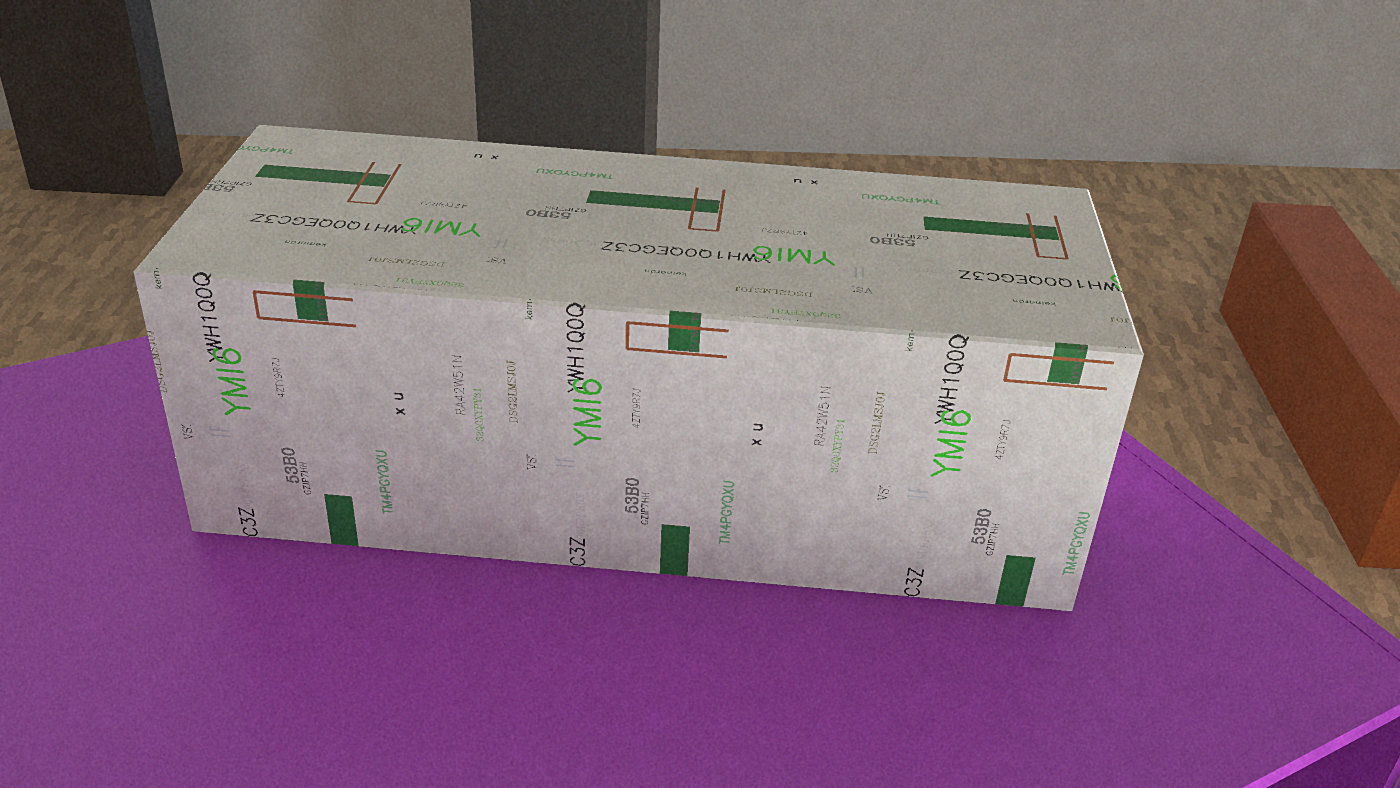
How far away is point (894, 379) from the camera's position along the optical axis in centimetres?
28.2

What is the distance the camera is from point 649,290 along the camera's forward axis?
284mm

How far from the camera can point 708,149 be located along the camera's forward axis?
294.3 cm

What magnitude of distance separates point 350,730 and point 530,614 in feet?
0.16

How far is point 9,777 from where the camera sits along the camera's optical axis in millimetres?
264

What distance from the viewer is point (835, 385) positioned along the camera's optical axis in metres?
0.28

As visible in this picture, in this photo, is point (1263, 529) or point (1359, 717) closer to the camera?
point (1359, 717)

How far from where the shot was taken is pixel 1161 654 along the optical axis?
30.6 cm

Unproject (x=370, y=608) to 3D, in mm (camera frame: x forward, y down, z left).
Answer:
(306, 49, 75)

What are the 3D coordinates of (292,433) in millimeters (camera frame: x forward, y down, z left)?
(304, 9, 91)

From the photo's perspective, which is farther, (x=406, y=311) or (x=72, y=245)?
(x=72, y=245)

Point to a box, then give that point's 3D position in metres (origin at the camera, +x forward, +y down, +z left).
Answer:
(645, 363), at (0.285, -0.006, 0.011)

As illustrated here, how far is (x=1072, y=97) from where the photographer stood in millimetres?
2897

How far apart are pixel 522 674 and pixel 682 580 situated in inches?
1.82

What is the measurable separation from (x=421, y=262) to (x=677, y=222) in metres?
0.06

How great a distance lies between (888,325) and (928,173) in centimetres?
269.5

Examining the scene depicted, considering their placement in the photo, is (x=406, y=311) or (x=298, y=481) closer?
(x=406, y=311)

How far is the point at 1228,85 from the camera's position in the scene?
2.89 metres
